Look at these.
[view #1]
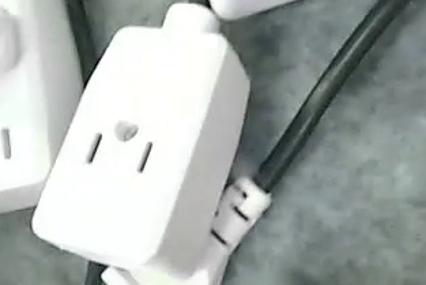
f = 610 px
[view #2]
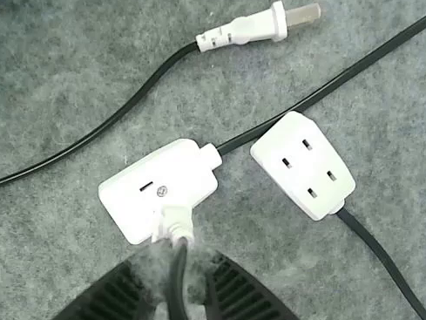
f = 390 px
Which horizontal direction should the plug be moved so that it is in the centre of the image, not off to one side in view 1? Right.
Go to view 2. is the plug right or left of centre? Right.
